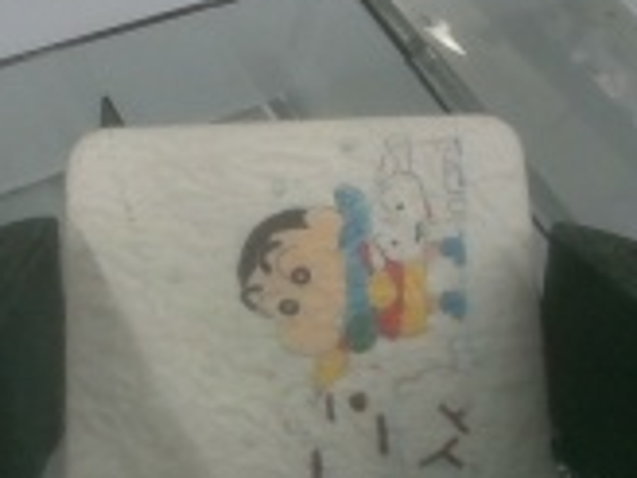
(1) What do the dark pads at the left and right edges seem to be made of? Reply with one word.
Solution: Rubber
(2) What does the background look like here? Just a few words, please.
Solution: Smooth, shiny grey surfaces
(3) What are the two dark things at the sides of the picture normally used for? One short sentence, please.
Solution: They are used to grip and hold objects.
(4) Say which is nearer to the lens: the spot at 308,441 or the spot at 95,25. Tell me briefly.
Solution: That's the spot at 308,441.
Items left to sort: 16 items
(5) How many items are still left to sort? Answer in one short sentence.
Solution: There are 16 items left to sort.
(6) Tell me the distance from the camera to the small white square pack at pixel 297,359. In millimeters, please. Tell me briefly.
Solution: Roughly 89mm.
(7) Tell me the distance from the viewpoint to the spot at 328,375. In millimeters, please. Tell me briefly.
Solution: It's about 89mm away.
